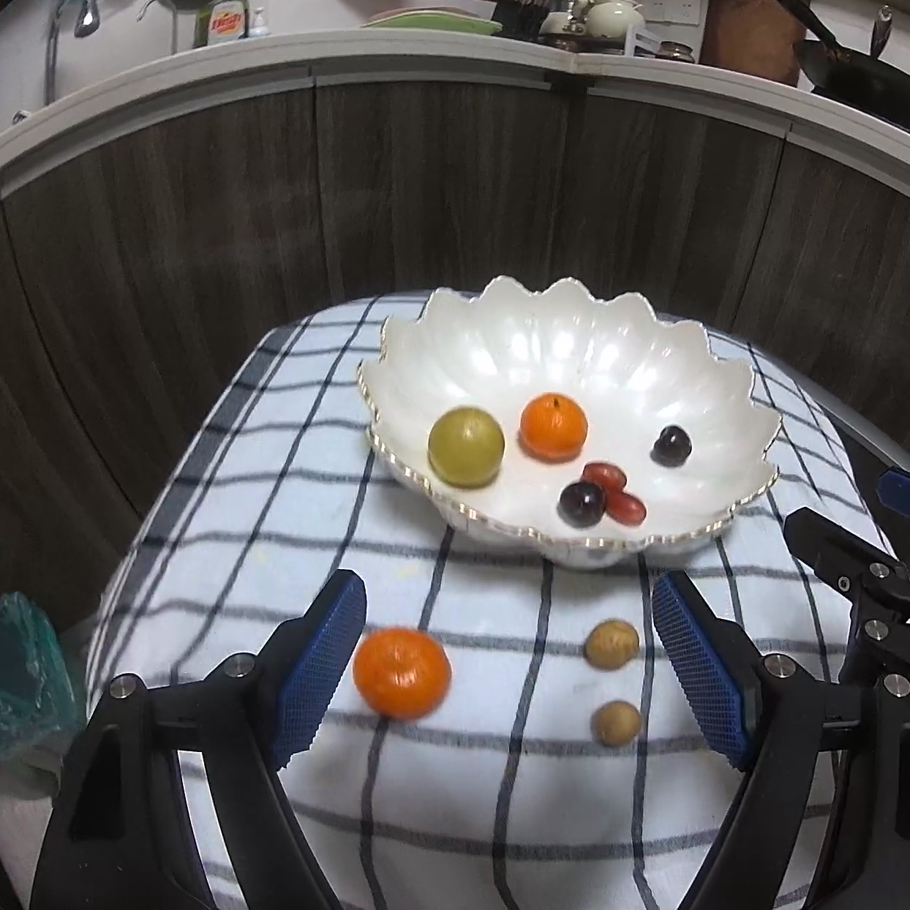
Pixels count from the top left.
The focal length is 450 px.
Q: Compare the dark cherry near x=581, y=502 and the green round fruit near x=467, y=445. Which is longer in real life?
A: the green round fruit
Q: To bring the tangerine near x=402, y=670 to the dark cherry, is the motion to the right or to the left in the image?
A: right
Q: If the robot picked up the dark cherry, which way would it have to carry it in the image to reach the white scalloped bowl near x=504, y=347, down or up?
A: up
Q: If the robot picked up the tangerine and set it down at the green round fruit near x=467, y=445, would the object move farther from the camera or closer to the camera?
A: farther
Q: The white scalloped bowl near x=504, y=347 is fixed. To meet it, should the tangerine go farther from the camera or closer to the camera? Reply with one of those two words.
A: farther
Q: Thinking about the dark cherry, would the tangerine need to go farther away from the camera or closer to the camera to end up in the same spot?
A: farther
